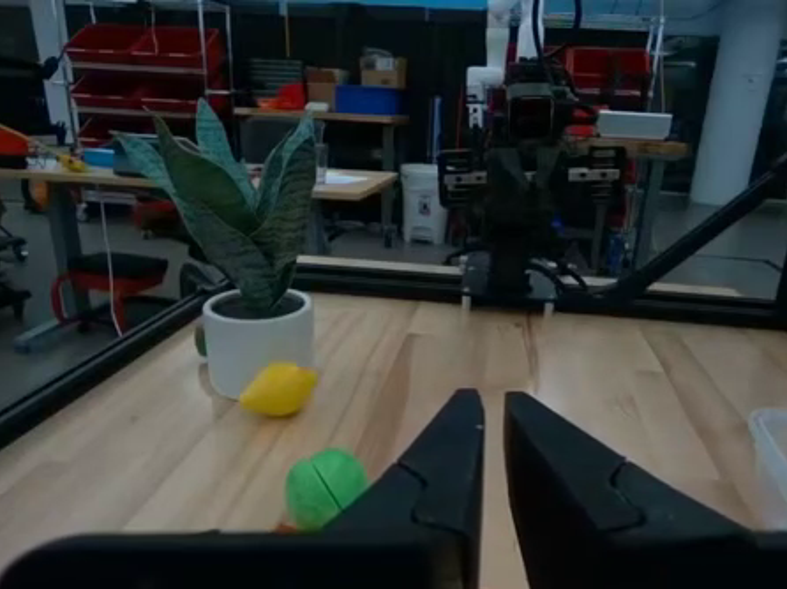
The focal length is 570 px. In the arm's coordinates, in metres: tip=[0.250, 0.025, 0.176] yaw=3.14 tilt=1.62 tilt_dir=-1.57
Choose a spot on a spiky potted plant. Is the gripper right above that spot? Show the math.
Spiky potted plant: pixel (246, 212)
Spot straight below the gripper: below the image
Gap right in the image: about -0.160 m
Gap up in the image: about 0.346 m
Image right, in the arm's axes = (cos(yaw), sin(yaw)) = (cos(3.14), sin(3.14)) = (-1.000, 0.002)
Image up, in the arm's axes = (-sin(yaw), cos(yaw)) = (-0.002, -1.000)
Move = gap right * image right + gap up * image up = -0.160 * (-1.000, 0.002) + 0.346 * (-0.002, -1.000) = (0.159, -0.346) m
New position = tip + move = (0.250, 0.025) + (0.159, -0.346) = (0.409, -0.321) m
Distance to move = sqrt(0.159^2 + (-0.346)^2) = 0.381 m
Lined up (within 0.02 m)? 0.381 >= 0.02, so no
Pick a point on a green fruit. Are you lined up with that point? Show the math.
Green fruit: pixel (327, 485)
Spot straight below the gripper: below the image
Gap right in the image: about -0.064 m
Gap up in the image: about 0.187 m
Image right, in the arm's axes = (cos(yaw), sin(yaw)) = (cos(3.14), sin(3.14)) = (-1.000, 0.002)
Image up, in the arm's axes = (-sin(yaw), cos(yaw)) = (-0.002, -1.000)
Move = gap right * image right + gap up * image up = -0.064 * (-1.000, 0.002) + 0.187 * (-0.002, -1.000) = (0.064, -0.187) m
New position = tip + move = (0.250, 0.025) + (0.064, -0.187) = (0.314, -0.162) m
Distance to move = sqrt(0.064^2 + (-0.187)^2) = 0.198 m
Lined up (within 0.02 m)? 0.198 >= 0.02, so no
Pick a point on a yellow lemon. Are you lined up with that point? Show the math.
Yellow lemon: pixel (281, 388)
Spot straight below the gripper: below the image
Gap right in the image: about -0.127 m
Gap up in the image: about 0.321 m
Image right, in the arm's axes = (cos(yaw), sin(yaw)) = (cos(3.14), sin(3.14)) = (-1.000, 0.002)
Image up, in the arm's axes = (-sin(yaw), cos(yaw)) = (-0.002, -1.000)
Move = gap right * image right + gap up * image up = -0.127 * (-1.000, 0.002) + 0.321 * (-0.002, -1.000) = (0.126, -0.321) m
New position = tip + move = (0.250, 0.025) + (0.126, -0.321) = (0.376, -0.296) m
Distance to move = sqrt(0.126^2 + (-0.321)^2) = 0.345 m
Lined up (within 0.02 m)? 0.345 >= 0.02, so no
